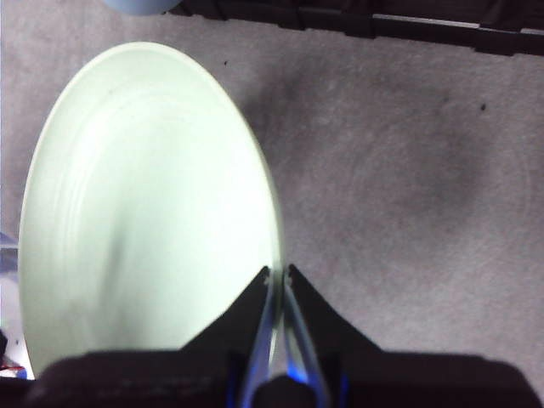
> farther from camera: the spot at [381, 263] or the spot at [276, 47]?
A. the spot at [381, 263]
B. the spot at [276, 47]
B
> Identify whichever of the spot at [321, 188] and the spot at [234, 387] lies farther from the camera.
A. the spot at [321, 188]
B. the spot at [234, 387]
A
> Compute the depth difference, the spot at [199, 76] minus the spot at [274, 286].
A. 172 mm
B. 85 mm
C. 42 mm
D. 21 mm
C
